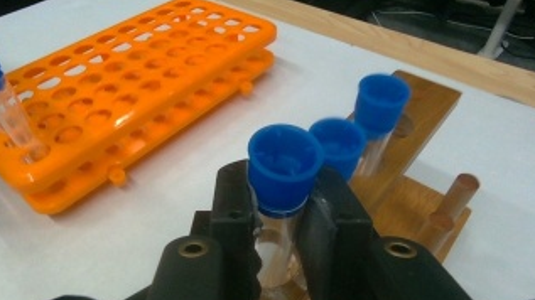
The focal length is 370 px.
If this photo were rotated a full 360 degrees, would the blue cap at column 286, row 150 end up to the right or left of the test tube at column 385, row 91? -> left
In a left-right flipped copy of this picture, which side would the test tube be on relative to the blue cap at column 286, row 150, left or right? -> left
Suppose the lens is sharp at the distance of the test tube. Is the blue cap at column 286, row 150 blurry from being behind the focus or in front of the focus? -> in front of the focus
If the camera were focused on the blue cap at column 286, row 150, would switching to the test tube mean focusing farther away? -> yes
